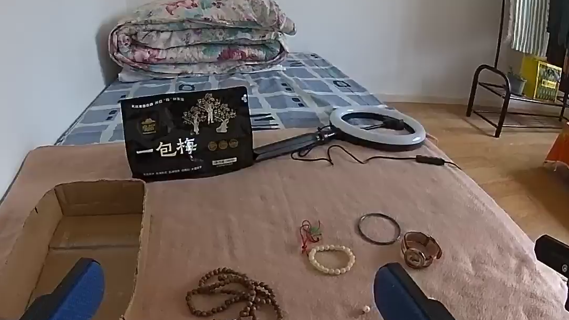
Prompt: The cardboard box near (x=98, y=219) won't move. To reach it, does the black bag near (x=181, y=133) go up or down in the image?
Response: Down.

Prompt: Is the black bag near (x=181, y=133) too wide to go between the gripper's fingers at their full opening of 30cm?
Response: Nope.

